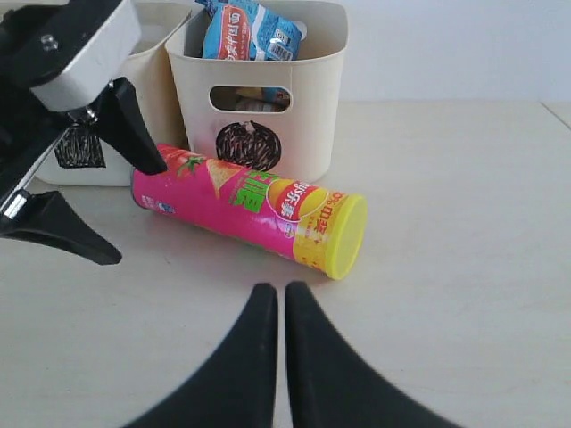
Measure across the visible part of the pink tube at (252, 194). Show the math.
True span ≈ 6.2 cm
Edges: (236, 237), (261, 171)
Span in pixels = sqrt((261 - 236)^2 + (237 - 171)^2) = 71 px
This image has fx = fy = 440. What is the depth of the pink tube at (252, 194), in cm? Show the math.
Distance = focal length * true span / span in pixels = 440 * 6.2 / 71 = 38.4 cm
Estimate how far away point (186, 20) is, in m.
0.496
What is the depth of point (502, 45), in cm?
61.0
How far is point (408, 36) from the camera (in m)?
0.607
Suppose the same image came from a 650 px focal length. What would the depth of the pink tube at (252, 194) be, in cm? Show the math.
Distance = focal length * true span / span in pixels = 650 * 6.2 / 71 = 56.8 cm
